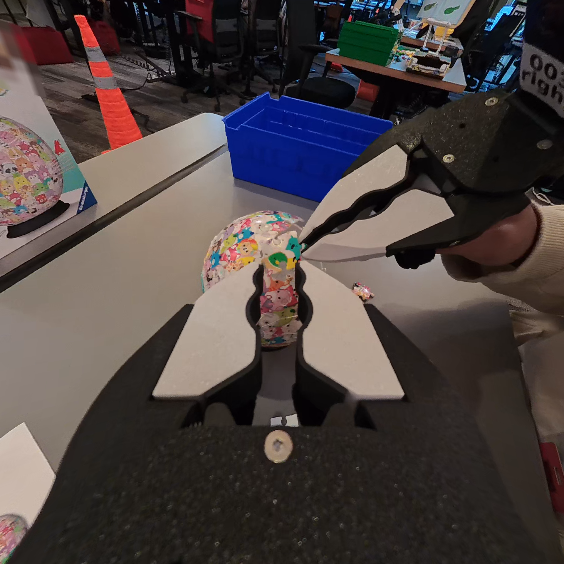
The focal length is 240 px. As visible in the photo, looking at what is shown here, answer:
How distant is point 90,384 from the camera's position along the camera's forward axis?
220 mm

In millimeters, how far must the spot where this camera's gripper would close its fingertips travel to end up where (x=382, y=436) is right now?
104

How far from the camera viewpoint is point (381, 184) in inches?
6.08

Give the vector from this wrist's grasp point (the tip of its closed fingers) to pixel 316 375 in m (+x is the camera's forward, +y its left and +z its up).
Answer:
(-0.076, -0.011, -0.036)

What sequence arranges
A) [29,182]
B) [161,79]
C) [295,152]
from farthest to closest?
1. [161,79]
2. [295,152]
3. [29,182]

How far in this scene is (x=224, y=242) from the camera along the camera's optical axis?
7.38 inches

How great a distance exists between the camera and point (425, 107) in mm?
2444

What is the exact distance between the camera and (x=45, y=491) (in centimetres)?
17.3

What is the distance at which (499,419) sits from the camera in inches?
9.54

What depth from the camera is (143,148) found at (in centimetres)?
50.7

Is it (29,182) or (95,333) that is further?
(29,182)

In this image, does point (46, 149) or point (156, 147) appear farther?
point (156, 147)

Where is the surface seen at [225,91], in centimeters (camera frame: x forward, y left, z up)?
(287.7, 68.4, 231.6)

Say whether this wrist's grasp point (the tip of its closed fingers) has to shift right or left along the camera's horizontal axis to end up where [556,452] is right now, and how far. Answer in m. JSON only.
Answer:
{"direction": "right", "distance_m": 0.257}

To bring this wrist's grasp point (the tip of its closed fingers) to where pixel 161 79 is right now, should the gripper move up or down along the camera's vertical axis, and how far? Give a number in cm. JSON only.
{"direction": "up", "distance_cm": 252.3}

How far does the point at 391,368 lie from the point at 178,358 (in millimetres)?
64

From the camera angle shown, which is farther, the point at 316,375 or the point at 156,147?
the point at 156,147

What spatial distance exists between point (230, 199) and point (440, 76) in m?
1.440

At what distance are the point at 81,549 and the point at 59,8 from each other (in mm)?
5590

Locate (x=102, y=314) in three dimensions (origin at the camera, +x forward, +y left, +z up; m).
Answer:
(0.264, 0.201, -0.036)

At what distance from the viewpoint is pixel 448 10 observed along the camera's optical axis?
1641 mm

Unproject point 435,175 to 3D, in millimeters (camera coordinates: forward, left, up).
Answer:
(152, -98, 68)

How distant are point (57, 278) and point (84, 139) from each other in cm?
228.2

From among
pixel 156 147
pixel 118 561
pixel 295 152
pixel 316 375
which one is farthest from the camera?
pixel 156 147

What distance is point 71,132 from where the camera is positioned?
6.170 ft

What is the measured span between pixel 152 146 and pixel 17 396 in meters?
0.505

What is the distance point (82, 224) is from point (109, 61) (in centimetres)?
451.3
